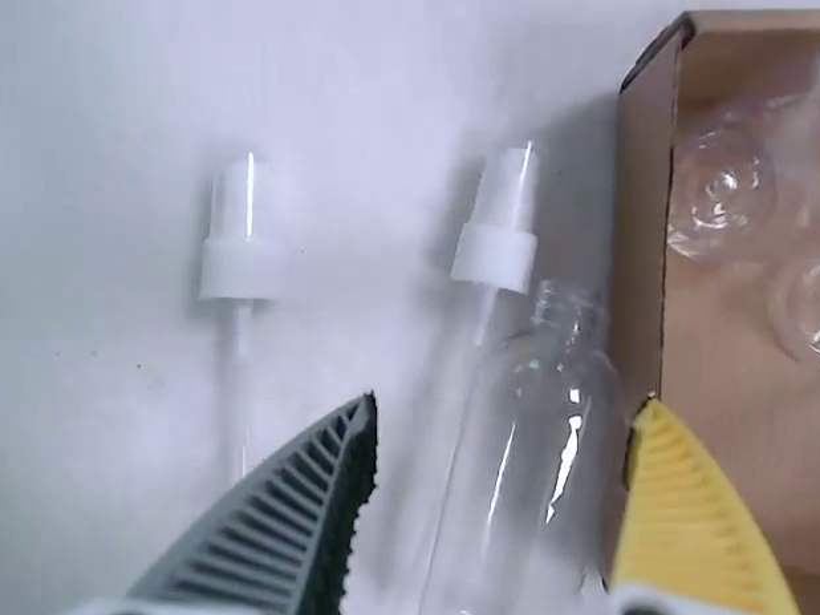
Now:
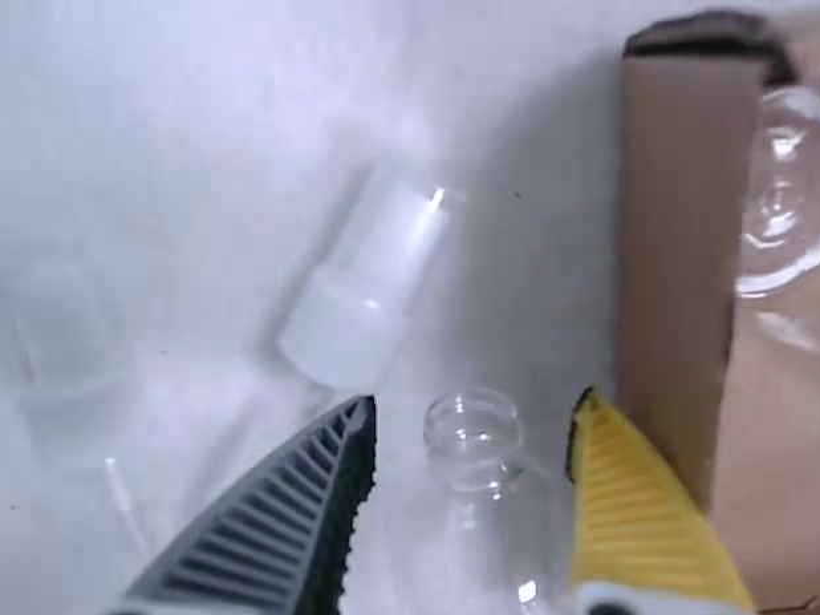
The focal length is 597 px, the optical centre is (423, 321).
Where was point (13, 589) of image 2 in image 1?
[101, 463]
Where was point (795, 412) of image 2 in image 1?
[742, 385]
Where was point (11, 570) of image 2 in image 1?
[107, 444]
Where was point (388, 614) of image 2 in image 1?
[406, 537]
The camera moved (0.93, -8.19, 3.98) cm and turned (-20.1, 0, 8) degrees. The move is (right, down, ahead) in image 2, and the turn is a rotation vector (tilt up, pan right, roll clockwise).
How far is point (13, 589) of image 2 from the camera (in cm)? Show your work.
In image 1: (101, 463)
Lens distortion: small
With the camera's turn undone = (101, 463) rotated by (20.1, 0, -8) degrees = (119, 293)
Disparity in y = 293 - 589 = -296 px
Pixels from centre = 293 - 321 = -28 px
Depth = (focal length · move down - pixels from centre · move ahead) / disparity = (597 · (-8.19) - (-28) · 3.98) / (-296) = (-4889.43 - (-111.44)) / (-296) = -4777.99 / (-296) = 16.1 cm
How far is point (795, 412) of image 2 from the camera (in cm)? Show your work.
In image 1: (742, 385)
Lens distortion: small
With the camera's turn undone = (742, 385) rotated by (20.1, 0, -8) degrees = (745, 125)
Disparity in y = 125 - 412 = -287 px
Pixels from centre = 125 - 321 = -196 px
Depth = (focal length · move down - pixels from centre · move ahead) / disparity = (597 · (-8.19) - (-196) · 3.98) / (-287) = (-4889.43 - (-780.08)) / (-287) = -4109.35 / (-287) = 14.3 cm
